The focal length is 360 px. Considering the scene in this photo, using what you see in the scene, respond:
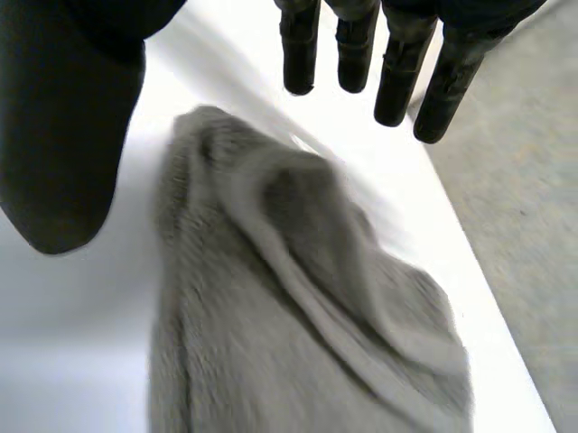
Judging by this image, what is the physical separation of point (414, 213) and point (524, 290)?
0.820 feet

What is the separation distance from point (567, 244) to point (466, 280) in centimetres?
18.0

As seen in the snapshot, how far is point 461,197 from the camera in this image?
0.70m

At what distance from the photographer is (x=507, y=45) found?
73.4cm

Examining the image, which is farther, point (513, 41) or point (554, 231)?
point (513, 41)

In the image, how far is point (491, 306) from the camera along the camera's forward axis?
56.5cm

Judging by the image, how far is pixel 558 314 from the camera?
0.54 m

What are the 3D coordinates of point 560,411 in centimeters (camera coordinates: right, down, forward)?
(38.8, 28.1, 50.0)

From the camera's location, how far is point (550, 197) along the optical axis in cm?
59.1

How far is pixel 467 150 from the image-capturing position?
72.3cm

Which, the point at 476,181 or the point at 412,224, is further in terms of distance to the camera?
the point at 476,181

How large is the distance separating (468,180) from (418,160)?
11.2cm

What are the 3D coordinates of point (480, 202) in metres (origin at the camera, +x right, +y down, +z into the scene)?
(0.370, -0.021, 0.670)

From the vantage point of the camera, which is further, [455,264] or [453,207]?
[453,207]

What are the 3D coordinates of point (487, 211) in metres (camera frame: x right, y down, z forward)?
(0.374, -0.004, 0.657)

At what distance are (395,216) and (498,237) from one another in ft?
0.98

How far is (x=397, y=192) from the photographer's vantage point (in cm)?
50.4

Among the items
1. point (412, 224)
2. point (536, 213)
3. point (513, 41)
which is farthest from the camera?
point (513, 41)

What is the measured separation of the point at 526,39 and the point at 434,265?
0.56 m

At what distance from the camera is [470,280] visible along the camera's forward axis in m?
0.55

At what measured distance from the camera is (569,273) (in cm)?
54.1

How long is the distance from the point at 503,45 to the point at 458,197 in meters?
0.34

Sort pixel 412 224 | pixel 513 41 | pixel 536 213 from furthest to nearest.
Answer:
pixel 513 41 > pixel 536 213 > pixel 412 224
